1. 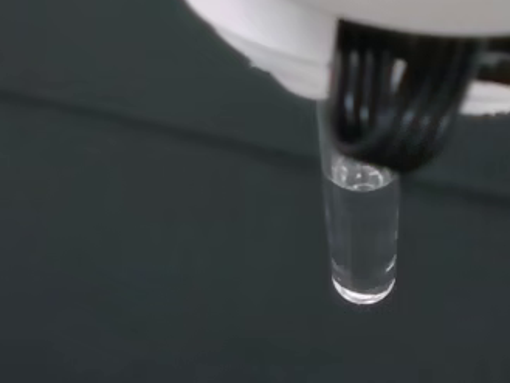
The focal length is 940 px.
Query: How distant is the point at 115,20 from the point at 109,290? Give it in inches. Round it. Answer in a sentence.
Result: The point at 109,290 and the point at 115,20 sit about 10 inches from each other.
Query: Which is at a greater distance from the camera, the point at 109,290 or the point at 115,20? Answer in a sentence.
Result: Comparing the point at 115,20 and the point at 109,290, the more distant object is the point at 115,20.
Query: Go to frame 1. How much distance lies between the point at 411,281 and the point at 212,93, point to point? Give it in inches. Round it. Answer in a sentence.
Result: distance from the point at 411,281 to the point at 212,93 is roughly 8 inches
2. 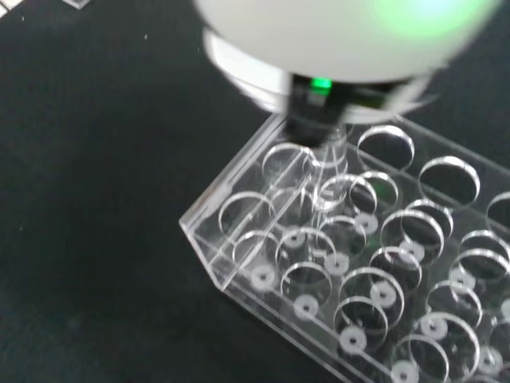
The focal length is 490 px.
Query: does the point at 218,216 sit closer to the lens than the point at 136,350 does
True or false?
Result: true
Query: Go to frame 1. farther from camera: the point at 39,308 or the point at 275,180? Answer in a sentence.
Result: For the point at 39,308 versus the point at 275,180, the deeper object is the point at 275,180.
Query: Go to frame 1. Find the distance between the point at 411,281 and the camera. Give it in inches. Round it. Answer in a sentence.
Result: The image puts the point at 411,281 at a depth of 22 inches.
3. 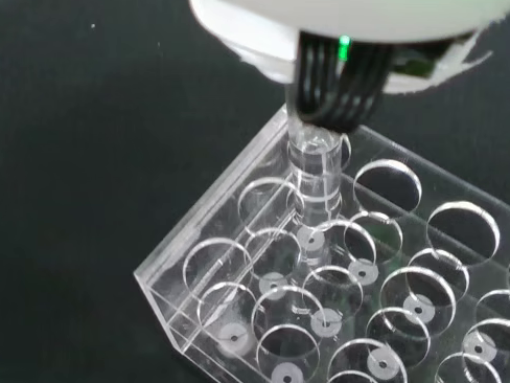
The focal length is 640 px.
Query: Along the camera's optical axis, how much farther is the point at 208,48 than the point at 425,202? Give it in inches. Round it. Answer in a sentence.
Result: In this image, the point at 208,48 is behind the point at 425,202 by roughly 4 inches.
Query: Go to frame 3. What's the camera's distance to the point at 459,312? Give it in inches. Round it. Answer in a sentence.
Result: The estimated depth of the point at 459,312 from the camera is 9 inches.
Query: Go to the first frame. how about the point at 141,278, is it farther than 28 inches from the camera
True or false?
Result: false
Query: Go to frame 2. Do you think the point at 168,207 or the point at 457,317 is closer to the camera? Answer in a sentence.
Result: Checking the point at 168,207 against the point at 457,317, the one with less depth is the point at 457,317.
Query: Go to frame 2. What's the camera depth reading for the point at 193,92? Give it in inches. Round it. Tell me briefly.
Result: The point at 193,92 is at a depth of 11 inches.
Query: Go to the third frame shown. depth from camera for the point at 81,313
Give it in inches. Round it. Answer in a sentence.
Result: Looking through the camera, the point at 81,313 is about 10 inches away.
